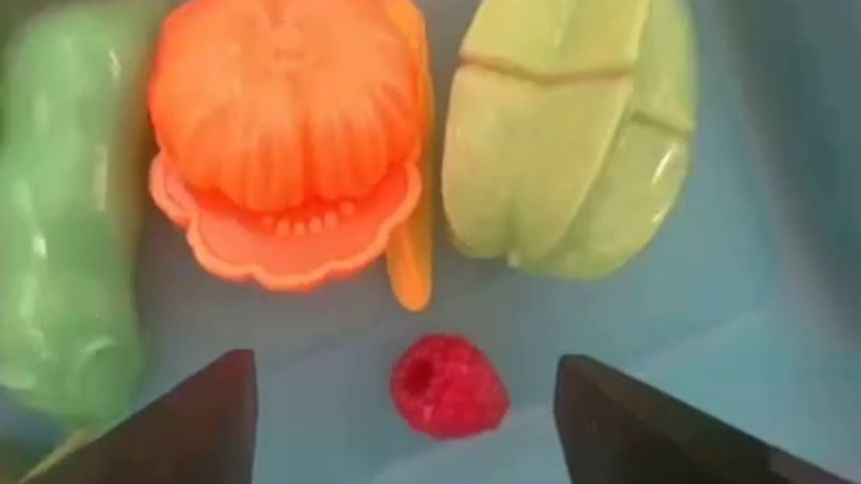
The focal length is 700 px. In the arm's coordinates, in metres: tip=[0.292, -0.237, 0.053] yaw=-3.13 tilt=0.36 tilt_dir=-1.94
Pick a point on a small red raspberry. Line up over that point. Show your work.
Small red raspberry: at (447, 387)
Going straight down, the gripper lands at: (344, 353)
Offset right in the picture ≈ 0.021 m
Offset up in the picture ≈ -0.005 m
Picture right, in the arm's axes = (cos(yaw), sin(yaw)) = (cos(-3.13), sin(-3.13)) = (-1.000, -0.012)
Picture up, in the arm's axes = (-sin(yaw), cos(yaw)) = (0.012, -1.000)
Move = offset right · picture right + offset up · picture up = 0.021 · (-1.000, -0.012) + (-0.005) · (0.012, -1.000) = (-0.021, 0.005) m
New position = tip + move = (0.292, -0.237) + (-0.021, 0.005) = (0.271, -0.232) m
Length of the move = √((-0.021)² + 0.005²) = 0.022 m
Already lined up (within 0.02 m)? 0.022 ≥ 0.02, so no
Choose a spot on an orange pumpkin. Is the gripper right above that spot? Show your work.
Orange pumpkin: at (289, 116)
Going straight down, the gripper lands at: (344, 353)
Offset right in the picture ≈ -0.016 m
Offset up in the picture ≈ 0.048 m
Picture right, in the arm's axes = (cos(yaw), sin(yaw)) = (cos(-3.13), sin(-3.13)) = (-1.000, -0.012)
Picture up, in the arm's axes = (-sin(yaw), cos(yaw)) = (0.012, -1.000)
Move = offset right · picture right + offset up · picture up = -0.016 · (-1.000, -0.012) + 0.048 · (0.012, -1.000) = (0.017, -0.048) m
New position = tip + move = (0.292, -0.237) + (0.017, -0.048) = (0.309, -0.285) m
Length of the move = √(0.017² + (-0.048)²) = 0.051 m
Lined up (within 0.02 m)? 0.051 ≥ 0.02, so no
